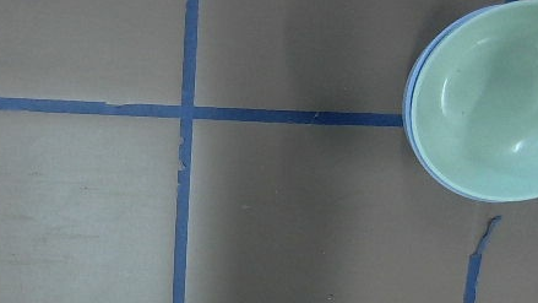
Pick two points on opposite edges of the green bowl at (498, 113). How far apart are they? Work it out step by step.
Actual span ≈ 13.3 cm
Edge pixels: (496, 6), (496, 200)
Span in the image = 200 - 6 = 194 px
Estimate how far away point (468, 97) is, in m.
0.435
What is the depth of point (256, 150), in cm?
45.2
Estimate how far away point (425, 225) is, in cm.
46.2
